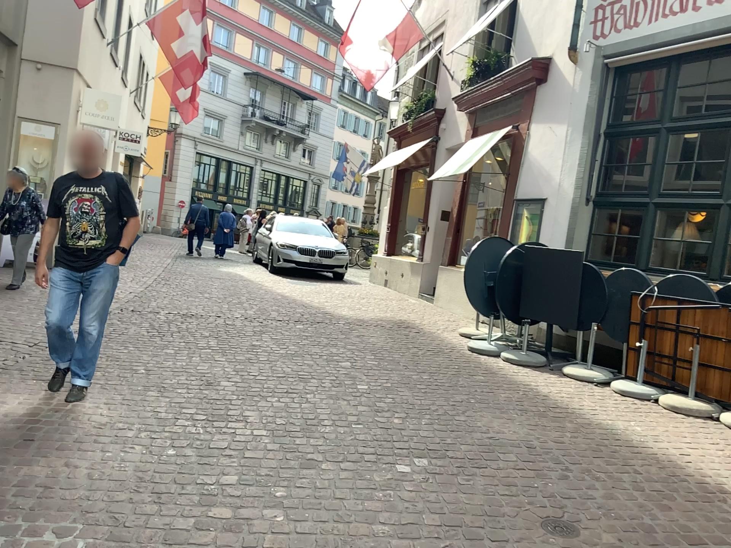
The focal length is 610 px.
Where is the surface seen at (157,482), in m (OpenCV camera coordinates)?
(-0.95, 0.98, 2.87)

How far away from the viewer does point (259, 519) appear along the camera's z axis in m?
2.61

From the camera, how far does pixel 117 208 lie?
3.91 m

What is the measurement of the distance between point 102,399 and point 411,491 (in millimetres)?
2149

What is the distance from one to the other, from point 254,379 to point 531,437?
209cm

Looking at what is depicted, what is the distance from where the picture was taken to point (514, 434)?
3955mm

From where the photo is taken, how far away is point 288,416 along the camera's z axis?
3.93 m

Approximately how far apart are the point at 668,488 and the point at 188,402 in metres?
2.92

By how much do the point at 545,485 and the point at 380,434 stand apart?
1024mm

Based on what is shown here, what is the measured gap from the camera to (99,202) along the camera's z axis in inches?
150

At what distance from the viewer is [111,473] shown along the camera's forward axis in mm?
2910

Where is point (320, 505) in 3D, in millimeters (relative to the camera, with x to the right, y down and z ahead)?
(-182, 1050, 2771)

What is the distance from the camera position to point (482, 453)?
3.56 metres

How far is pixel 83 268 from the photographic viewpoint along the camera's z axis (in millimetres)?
3852

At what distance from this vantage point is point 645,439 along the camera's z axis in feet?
13.4

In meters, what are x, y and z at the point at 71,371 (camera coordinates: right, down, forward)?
(-1.90, 0.64, 4.02)
